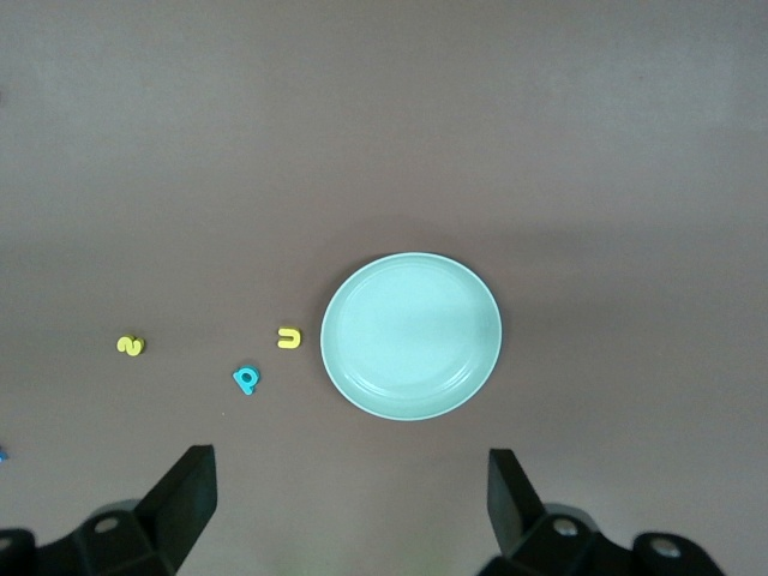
The real width of the blue plate is roughly 19.7 cm.
The range from the camera to the blue plate is 52.5 cm.
